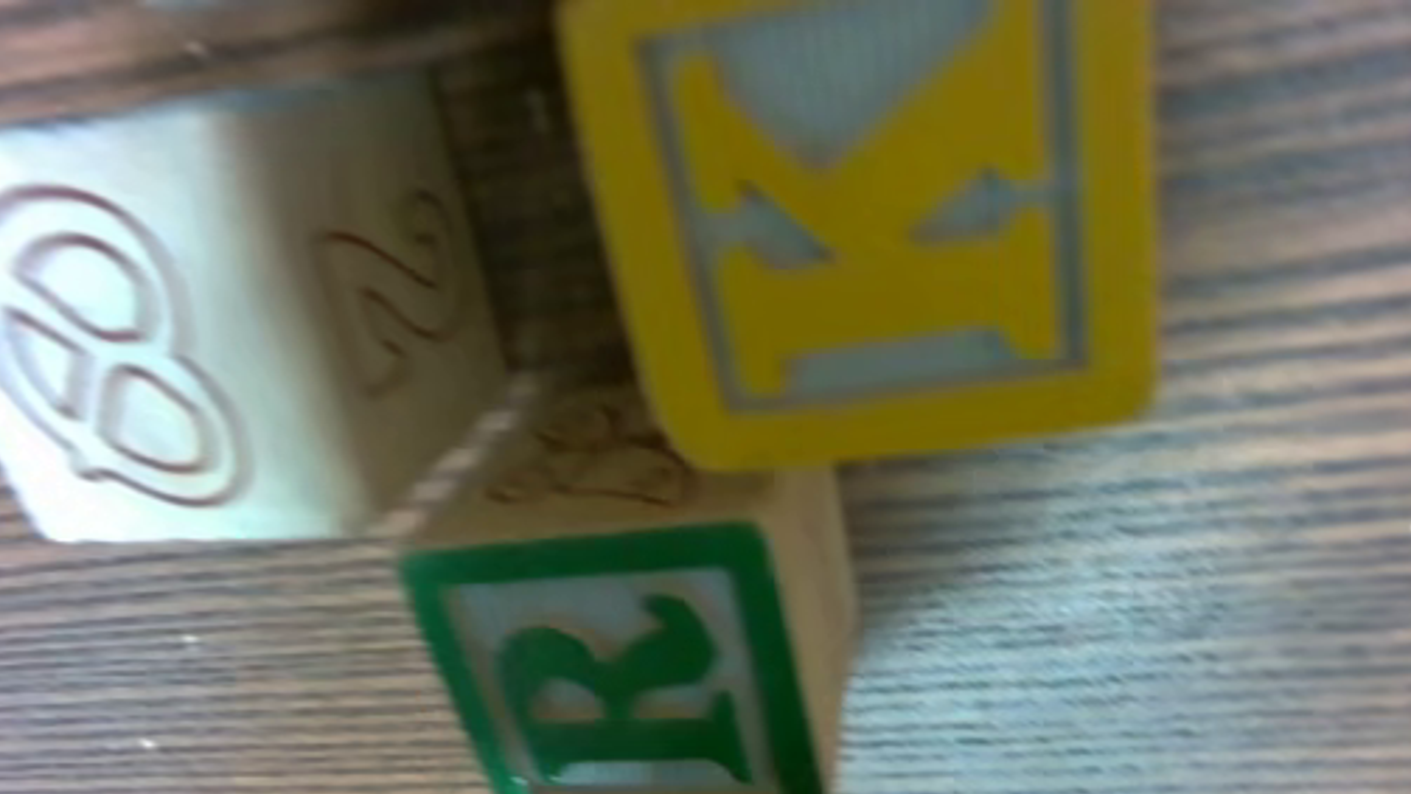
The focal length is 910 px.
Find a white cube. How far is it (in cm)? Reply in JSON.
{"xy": [186, 270], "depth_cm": 5.9}
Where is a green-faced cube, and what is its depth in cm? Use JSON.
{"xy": [635, 590], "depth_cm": 6.7}
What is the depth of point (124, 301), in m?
0.060
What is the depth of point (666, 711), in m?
0.072
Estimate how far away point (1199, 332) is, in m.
0.082
